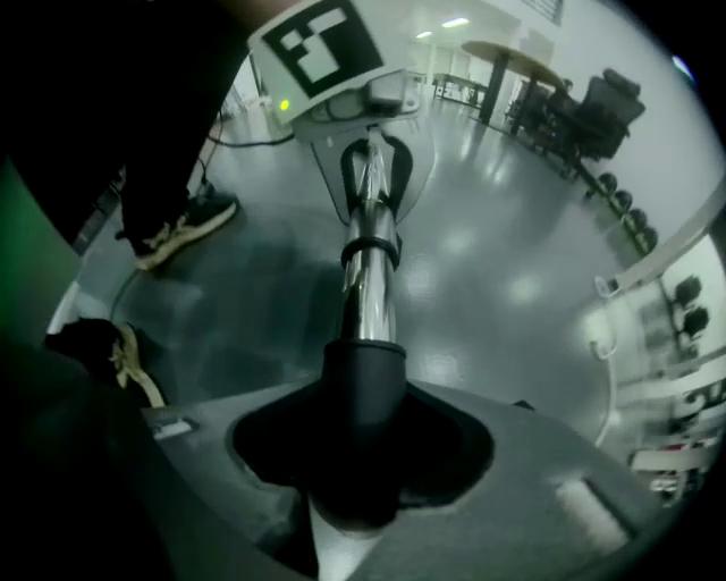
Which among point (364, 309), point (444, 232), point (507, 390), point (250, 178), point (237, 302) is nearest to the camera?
point (364, 309)

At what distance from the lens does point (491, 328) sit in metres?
0.224

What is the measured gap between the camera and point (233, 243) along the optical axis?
298mm

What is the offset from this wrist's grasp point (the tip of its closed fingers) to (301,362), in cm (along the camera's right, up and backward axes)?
(-7.5, -3.9, -9.8)

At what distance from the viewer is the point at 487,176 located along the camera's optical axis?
0.442 metres

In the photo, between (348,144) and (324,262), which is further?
(324,262)

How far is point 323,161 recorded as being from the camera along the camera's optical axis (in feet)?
0.437

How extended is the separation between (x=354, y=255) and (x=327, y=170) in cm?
9.2

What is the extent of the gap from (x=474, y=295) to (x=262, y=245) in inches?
15.17

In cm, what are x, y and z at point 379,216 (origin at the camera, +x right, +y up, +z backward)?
(1.3, 6.8, -14.5)

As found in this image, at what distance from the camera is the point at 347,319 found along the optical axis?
106 mm

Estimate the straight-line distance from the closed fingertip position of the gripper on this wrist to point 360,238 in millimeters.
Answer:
99

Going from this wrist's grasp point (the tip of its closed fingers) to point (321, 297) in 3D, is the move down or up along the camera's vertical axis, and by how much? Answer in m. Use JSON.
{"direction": "up", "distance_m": 0.044}

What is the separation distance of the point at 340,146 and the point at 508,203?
1.701 feet

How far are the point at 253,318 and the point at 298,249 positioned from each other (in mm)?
138

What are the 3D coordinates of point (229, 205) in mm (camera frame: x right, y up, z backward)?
(-318, 203, -316)

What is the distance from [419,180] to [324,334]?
211 millimetres

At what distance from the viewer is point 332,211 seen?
32.8cm

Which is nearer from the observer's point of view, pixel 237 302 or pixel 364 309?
pixel 364 309

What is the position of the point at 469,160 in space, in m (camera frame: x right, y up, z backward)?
(0.397, 0.500, -0.495)

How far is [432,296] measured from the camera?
0.245 metres

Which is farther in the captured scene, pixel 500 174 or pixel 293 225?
pixel 500 174

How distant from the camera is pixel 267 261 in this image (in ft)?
0.902

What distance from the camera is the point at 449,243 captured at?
291mm

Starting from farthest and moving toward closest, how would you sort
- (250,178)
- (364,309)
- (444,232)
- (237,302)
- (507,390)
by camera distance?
(250,178), (444,232), (237,302), (507,390), (364,309)

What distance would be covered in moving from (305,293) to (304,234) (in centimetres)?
12.5

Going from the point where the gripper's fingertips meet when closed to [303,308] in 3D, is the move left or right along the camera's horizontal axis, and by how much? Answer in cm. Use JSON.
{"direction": "left", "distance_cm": 8.1}
